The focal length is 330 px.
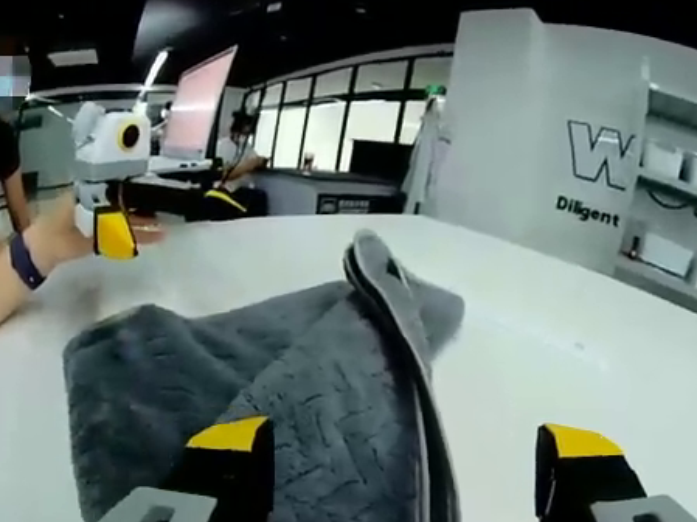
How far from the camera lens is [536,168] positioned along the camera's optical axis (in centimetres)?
220.3

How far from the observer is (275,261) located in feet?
1.562

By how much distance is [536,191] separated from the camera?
7.327 ft

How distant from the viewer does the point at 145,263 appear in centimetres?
41.1

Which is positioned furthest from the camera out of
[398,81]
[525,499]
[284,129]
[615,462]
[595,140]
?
[284,129]

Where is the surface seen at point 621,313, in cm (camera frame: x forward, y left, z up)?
(43.0, -48.0, -8.8)

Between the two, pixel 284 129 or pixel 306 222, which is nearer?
pixel 306 222

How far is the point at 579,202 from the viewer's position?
199.0 cm

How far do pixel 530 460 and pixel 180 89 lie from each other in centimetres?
99.0

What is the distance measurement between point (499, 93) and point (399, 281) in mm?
2634

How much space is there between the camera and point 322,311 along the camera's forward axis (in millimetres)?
315

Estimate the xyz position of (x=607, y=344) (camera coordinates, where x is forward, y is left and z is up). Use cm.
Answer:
(31.7, -33.0, -10.5)

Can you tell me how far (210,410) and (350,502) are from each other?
95 mm

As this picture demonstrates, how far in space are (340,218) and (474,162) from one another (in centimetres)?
202.2

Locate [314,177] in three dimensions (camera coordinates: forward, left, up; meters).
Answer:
(2.348, 0.258, 0.605)

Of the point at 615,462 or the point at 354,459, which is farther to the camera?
the point at 354,459

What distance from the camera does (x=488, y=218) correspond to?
8.133 ft

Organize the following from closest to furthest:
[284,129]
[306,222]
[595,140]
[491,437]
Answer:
[491,437]
[306,222]
[595,140]
[284,129]

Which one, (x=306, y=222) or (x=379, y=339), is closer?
(x=379, y=339)

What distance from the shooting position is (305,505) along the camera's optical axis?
0.363ft

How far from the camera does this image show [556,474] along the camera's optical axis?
0.063 m

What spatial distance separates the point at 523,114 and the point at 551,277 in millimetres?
2174

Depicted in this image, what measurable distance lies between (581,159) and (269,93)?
5.737 m
